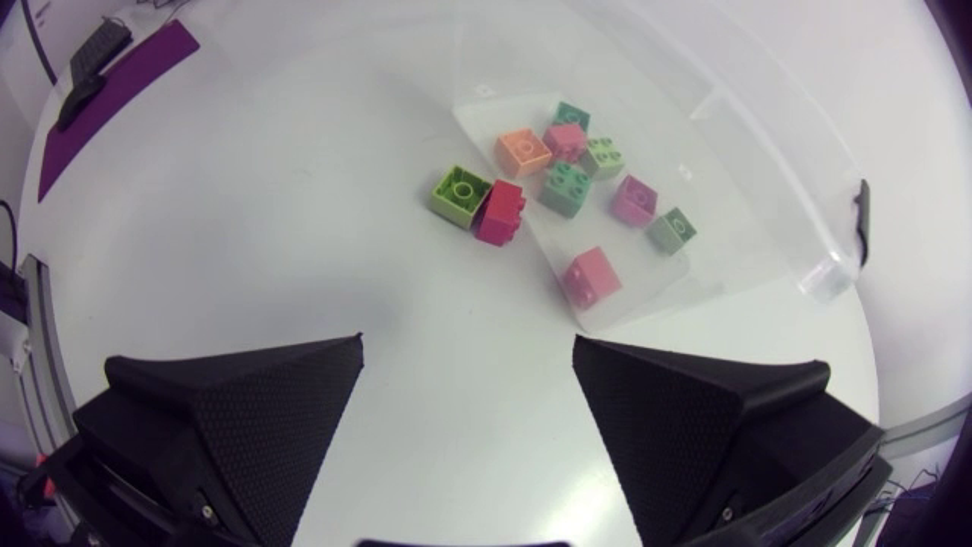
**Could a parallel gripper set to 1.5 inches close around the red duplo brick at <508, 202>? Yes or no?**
Yes

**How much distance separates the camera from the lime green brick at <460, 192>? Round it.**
9 inches

